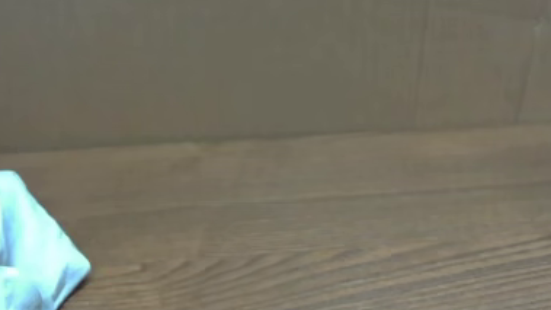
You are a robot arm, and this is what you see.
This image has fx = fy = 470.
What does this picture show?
A brown wood-grain surface meets a plain brown cardboard-like wall, with part of a pale bluish-white, cloth-like item at the lower left edge.

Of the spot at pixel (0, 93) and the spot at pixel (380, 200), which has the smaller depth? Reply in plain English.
The nearer one is the spot at pixel (380, 200).

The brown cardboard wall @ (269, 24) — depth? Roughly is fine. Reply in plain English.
Maybe 57 centimetres.

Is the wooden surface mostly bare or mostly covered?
Mostly bare

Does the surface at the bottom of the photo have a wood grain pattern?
Yes, the surface shows a wood grain pattern.

